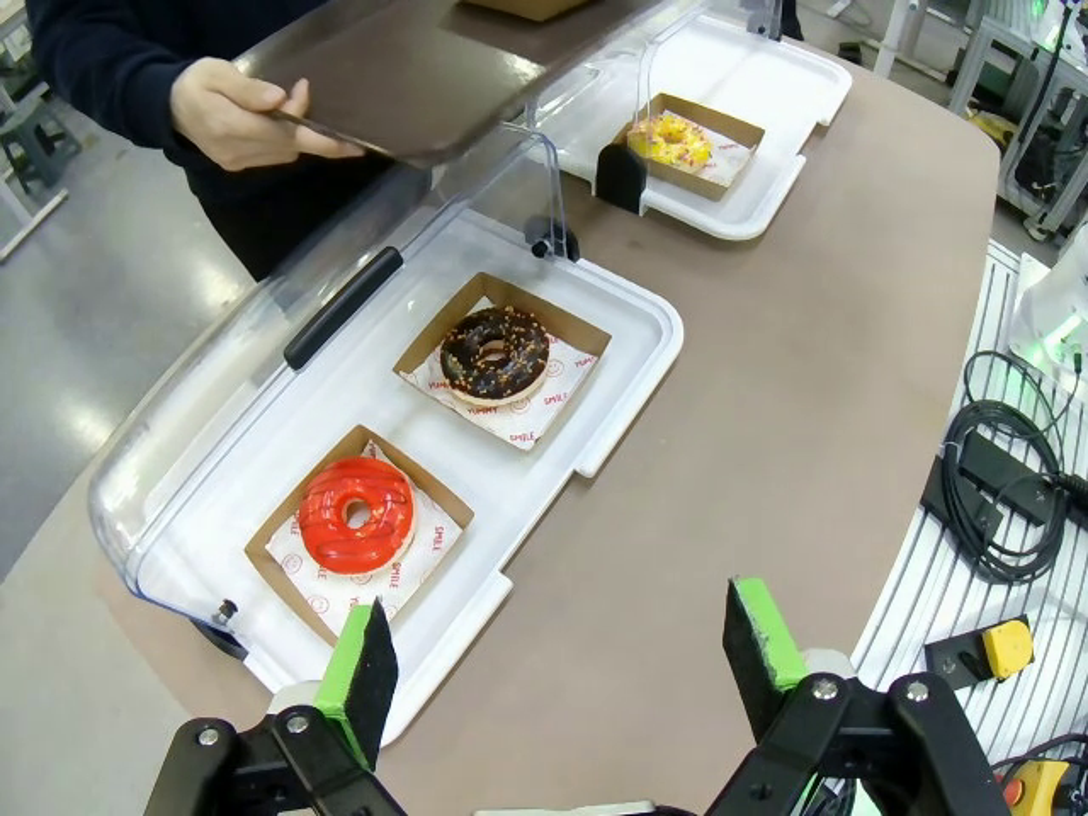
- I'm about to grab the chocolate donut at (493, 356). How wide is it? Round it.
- 4 in.
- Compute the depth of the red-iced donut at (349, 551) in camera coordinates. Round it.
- 17 in.
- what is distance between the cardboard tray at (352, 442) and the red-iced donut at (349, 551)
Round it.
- 4 in.
